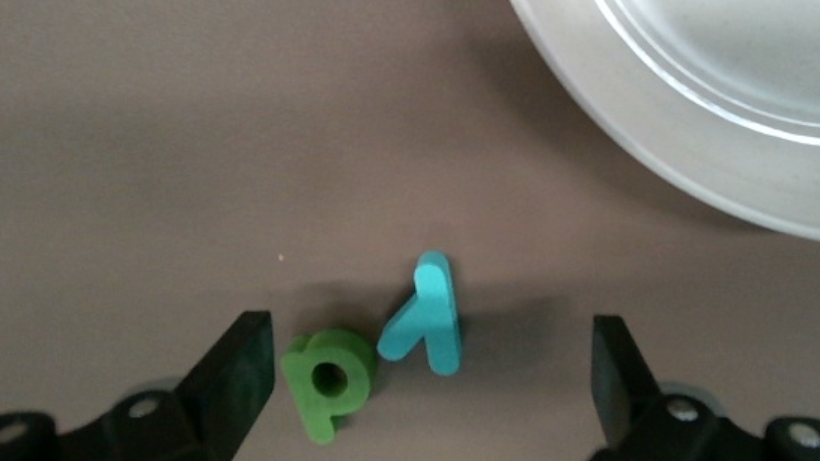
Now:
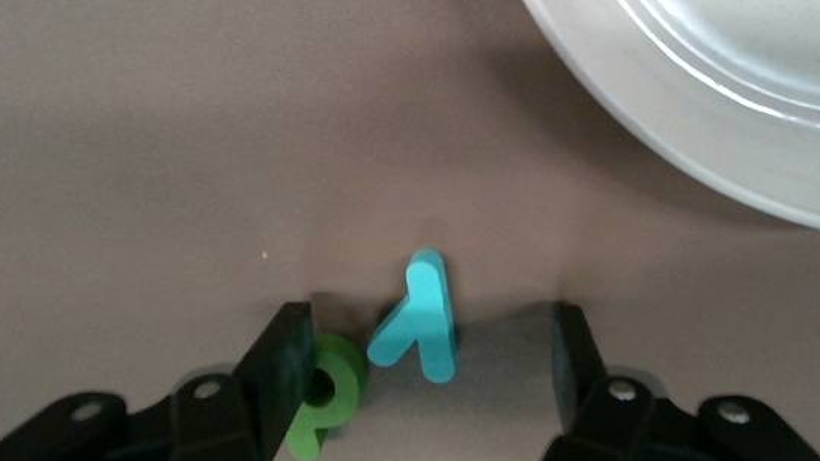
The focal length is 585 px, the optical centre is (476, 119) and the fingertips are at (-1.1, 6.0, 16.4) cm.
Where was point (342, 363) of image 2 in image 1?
[352, 358]
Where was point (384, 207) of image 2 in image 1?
[387, 202]
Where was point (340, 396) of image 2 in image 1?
[353, 387]
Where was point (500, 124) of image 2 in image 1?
[490, 119]
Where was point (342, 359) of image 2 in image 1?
[352, 353]
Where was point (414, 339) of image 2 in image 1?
[421, 335]
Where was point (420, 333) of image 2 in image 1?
[427, 328]
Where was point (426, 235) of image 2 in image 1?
[427, 227]
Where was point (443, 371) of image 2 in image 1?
[448, 364]
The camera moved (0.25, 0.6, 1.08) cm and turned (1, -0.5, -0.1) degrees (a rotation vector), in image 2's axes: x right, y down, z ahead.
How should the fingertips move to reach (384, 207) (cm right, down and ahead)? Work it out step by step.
In image 1: (387, 202)
Lens distortion: small
Corrected for the turn = (387, 202) rotated by (-1, 0.5, 0.1) degrees = (392, 212)
Shift in x = 392 - 384 = 8 px, too small to triangulate
Depth by eye ≈ 15.0 cm
Right of the camera = (x - centre x) * depth / focal length = (384 - 476) * 15.0 / 585 = -2.4 cm
Down from the camera = (y - centre y) * depth / focal length = (207 - 119) * 15.0 / 585 = 2.3 cm
Offset = (right, down, depth) - fingertips = (-2.4, 2.3, 15.0) - (-1.1, 6.0, 16.4) = (-1.3, -3.7, -1.4) cm
Between the fingers? no
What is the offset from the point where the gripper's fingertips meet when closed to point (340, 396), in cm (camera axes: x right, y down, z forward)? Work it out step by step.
In image 1: (353, 387)
Lens distortion: small
Corrected for the turn = (353, 387) rotated by (-1, 0.5, 0.1) degrees = (357, 399)
Shift in x = 357 - 340 = 17 px
Pixels from centre = 357 - 476 = -119 px
Depth = (focal length * move right - pixels from centre * move ahead) / shift = (585 * 0.25 - (-119) * 1.08) / 17 = (146.25 - (-128.52)) / 17 = 274.77 / 17 = 16.2 cm
Right of the camera = (x - centre x) * depth / focal length = (340 - 476) * 16.2 / 585 = -3.8 cm
Down from the camera = (y - centre y) * depth / focal length = (396 - 119) * 16.2 / 585 = 7.7 cm
Offset = (right, down, depth) - fingertips = (-3.8, 7.7, 16.2) - (-1.1, 6.0, 16.4) = (-2.7, 1.7, -0.2) cm
Between the fingers? maybe
